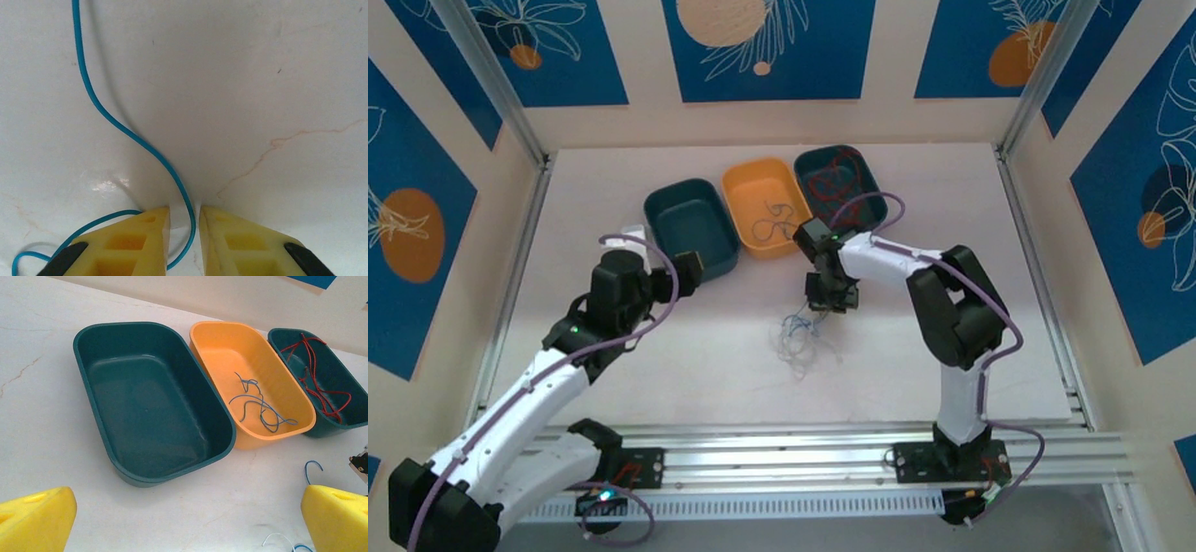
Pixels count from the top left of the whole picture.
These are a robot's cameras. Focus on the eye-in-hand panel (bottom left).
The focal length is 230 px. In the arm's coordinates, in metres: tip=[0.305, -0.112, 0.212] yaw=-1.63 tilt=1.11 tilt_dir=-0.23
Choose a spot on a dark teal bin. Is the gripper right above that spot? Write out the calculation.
Dark teal bin: pixel (78, 336)
Going straight down, the gripper lands at: (130, 547)
Error right in the picture ≈ -0.109 m
Error up in the picture ≈ 0.231 m
Picture right, in the arm's axes = (cos(yaw), sin(yaw)) = (cos(-1.63), sin(-1.63)) = (-0.059, -0.998)
Picture up, in the arm's axes = (-sin(yaw), cos(yaw)) = (0.998, -0.059)
Move = error right · picture right + error up · picture up = -0.109 · (-0.059, -0.998) + 0.231 · (0.998, -0.059) = (0.237, 0.095) m
Target = tip + move = (0.305, -0.112) + (0.237, 0.095) = (0.542, -0.017) m
Distance to move = √(0.237² + 0.095²) = 0.255 m
Lined up (within 0.02 m)? 0.255 ≥ 0.02, so no
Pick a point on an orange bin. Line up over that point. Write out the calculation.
Orange bin: pixel (201, 330)
Going straight down, the gripper lands at: (130, 547)
Error right in the picture ≈ 0.075 m
Error up in the picture ≈ 0.340 m
Picture right, in the arm's axes = (cos(yaw), sin(yaw)) = (cos(-1.63), sin(-1.63)) = (-0.059, -0.998)
Picture up, in the arm's axes = (-sin(yaw), cos(yaw)) = (0.998, -0.059)
Move = error right · picture right + error up · picture up = 0.075 · (-0.059, -0.998) + 0.340 · (0.998, -0.059) = (0.335, -0.095) m
Target = tip + move = (0.305, -0.112) + (0.335, -0.095) = (0.640, -0.207) m
Distance to move = √(0.335² + (-0.095)²) = 0.348 m
Lined up before moving (within 0.02 m)? 0.348 ≥ 0.02, so no
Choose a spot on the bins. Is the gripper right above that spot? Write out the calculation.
Bins: pixel (155, 420)
Going straight down, the gripper lands at: (130, 547)
Error right in the picture ≈ 0.013 m
Error up in the picture ≈ 0.165 m
Picture right, in the arm's axes = (cos(yaw), sin(yaw)) = (cos(-1.63), sin(-1.63)) = (-0.059, -0.998)
Picture up, in the arm's axes = (-sin(yaw), cos(yaw)) = (0.998, -0.059)
Move = error right · picture right + error up · picture up = 0.013 · (-0.059, -0.998) + 0.165 · (0.998, -0.059) = (0.164, -0.023) m
Target = tip + move = (0.305, -0.112) + (0.164, -0.023) = (0.469, -0.135) m
Distance to move = √(0.164² + (-0.023)²) = 0.166 m
Lined up (within 0.02 m)? 0.166 ≥ 0.02, so no
